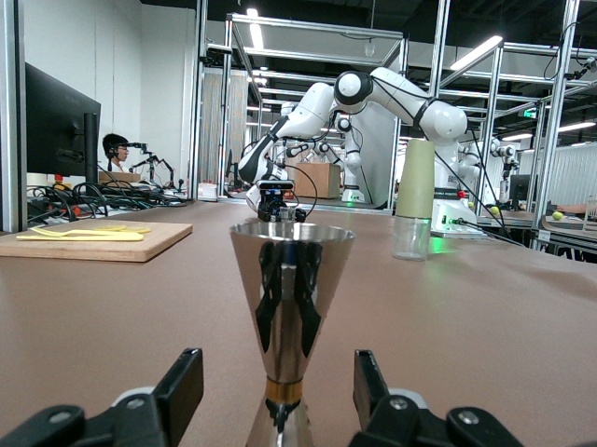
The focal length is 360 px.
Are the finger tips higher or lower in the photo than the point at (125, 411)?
Higher
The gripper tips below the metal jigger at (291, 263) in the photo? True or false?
True
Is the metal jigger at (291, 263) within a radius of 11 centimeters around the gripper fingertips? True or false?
True
